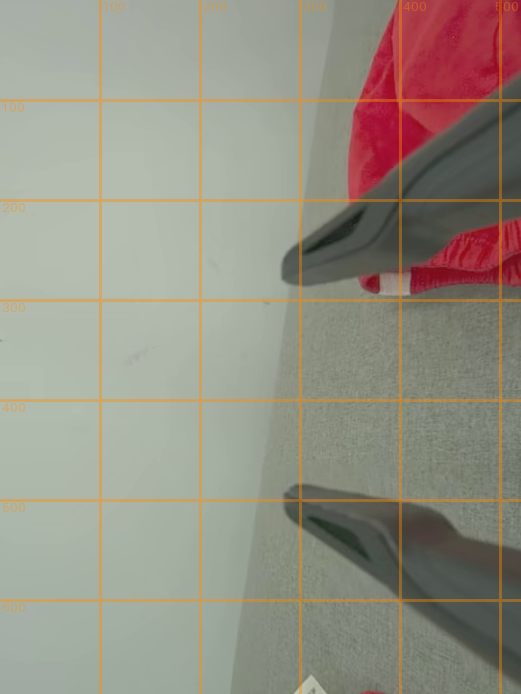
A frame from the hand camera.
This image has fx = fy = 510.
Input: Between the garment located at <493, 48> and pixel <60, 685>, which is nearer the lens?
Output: the garment located at <493, 48>
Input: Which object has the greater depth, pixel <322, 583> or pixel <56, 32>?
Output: pixel <56, 32>
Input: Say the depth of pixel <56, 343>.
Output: 614 millimeters
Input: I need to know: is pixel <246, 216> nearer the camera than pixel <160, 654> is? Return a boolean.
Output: false
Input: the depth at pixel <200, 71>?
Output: 794 millimeters
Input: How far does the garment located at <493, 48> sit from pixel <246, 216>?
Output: 553 millimeters
